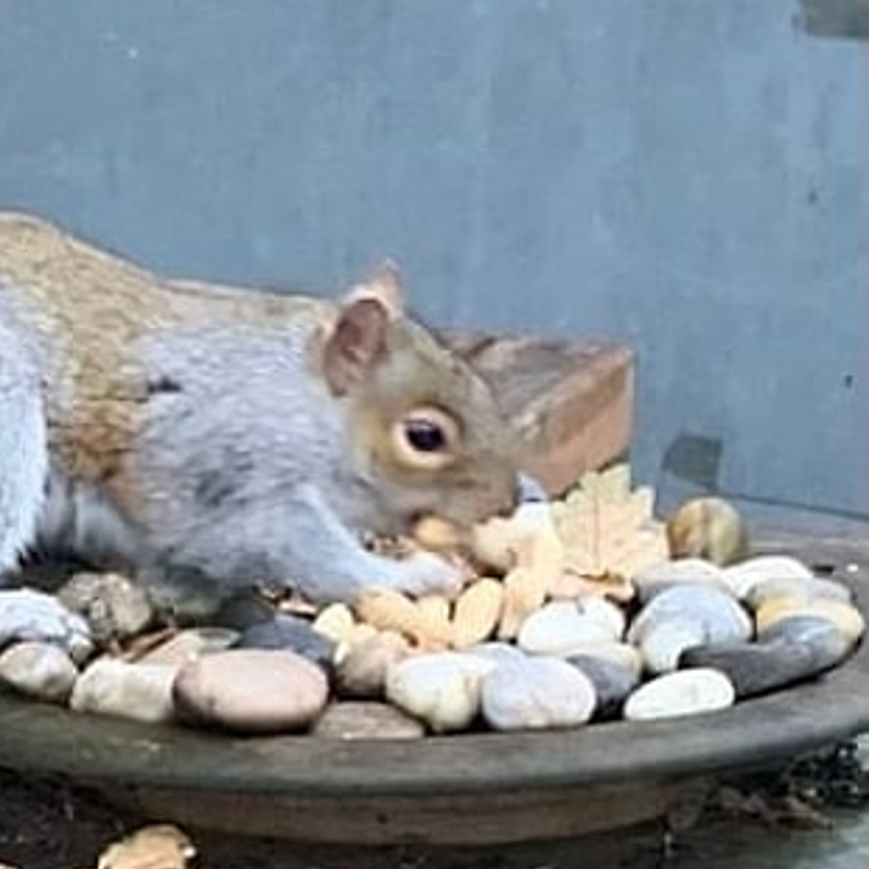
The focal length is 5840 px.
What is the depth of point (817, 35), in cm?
239.4
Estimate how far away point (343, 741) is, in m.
1.526
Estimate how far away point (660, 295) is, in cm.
246.8
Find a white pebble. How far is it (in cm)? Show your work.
Position in the image: (679, 693)
Edge pixels: (626, 705), (730, 685)
Span in pixels = √((730 − 626)² + (705 − 685)²) = 106 px
True span ≈ 2.8 cm
Distance = focal length × true span ÷ span in pixels = 5840 × 2.8 ÷ 106 = 154.3 cm
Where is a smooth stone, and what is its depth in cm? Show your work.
Position in the image: (763, 662)
Edge pixels: (679, 665), (836, 660)
Span in pixels = √((836 − 679)² + (665 − 660)²) = 157 px
True span ≈ 4.2 cm
Distance = focal length × true span ÷ span in pixels = 5840 × 4.2 ÷ 157 = 156.2 cm
